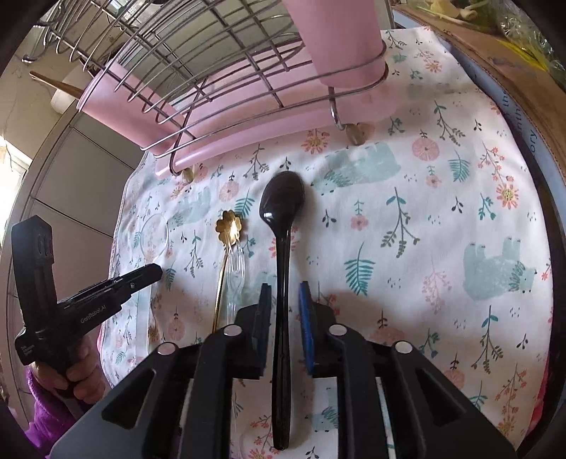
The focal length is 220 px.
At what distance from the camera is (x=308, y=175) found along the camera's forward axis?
0.163 metres

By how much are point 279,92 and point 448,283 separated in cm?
18.2

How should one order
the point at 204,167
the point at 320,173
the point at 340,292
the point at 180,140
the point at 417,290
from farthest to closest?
the point at 204,167 → the point at 180,140 → the point at 320,173 → the point at 340,292 → the point at 417,290

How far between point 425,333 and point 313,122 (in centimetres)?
15.9

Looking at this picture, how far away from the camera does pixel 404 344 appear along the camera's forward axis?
65 mm

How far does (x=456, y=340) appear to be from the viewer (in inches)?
3.33

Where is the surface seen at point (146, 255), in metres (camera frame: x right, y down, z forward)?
(-0.167, 0.028, 0.228)

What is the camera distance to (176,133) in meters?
0.174

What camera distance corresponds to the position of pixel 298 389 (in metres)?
0.113

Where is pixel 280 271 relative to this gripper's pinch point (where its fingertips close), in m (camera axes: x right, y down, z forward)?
(-0.003, -0.012, 0.006)

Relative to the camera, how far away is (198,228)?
196 mm

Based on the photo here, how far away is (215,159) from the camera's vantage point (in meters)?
0.221

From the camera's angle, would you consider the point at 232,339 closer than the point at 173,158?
Yes

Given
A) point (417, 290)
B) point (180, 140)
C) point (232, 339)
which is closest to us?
point (232, 339)

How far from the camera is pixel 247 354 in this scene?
0.227 ft

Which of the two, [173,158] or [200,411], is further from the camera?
[173,158]

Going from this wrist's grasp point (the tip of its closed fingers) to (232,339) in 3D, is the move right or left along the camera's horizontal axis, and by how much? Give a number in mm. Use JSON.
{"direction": "left", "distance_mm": 20}

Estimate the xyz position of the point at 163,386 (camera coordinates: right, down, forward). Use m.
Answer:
(-0.037, 0.047, 0.046)

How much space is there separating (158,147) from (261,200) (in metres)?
0.146

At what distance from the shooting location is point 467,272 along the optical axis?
94mm

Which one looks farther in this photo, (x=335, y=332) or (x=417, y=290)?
(x=417, y=290)

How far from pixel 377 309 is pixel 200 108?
261 millimetres

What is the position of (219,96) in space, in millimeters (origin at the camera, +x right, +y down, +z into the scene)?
(-71, -151, 200)

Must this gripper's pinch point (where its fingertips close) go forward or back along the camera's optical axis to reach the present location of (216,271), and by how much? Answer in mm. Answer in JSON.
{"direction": "forward", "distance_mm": 44}

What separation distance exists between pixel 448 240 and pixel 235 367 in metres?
0.132

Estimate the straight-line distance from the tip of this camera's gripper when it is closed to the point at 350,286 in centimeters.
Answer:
4.0

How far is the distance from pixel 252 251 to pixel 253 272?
16 millimetres
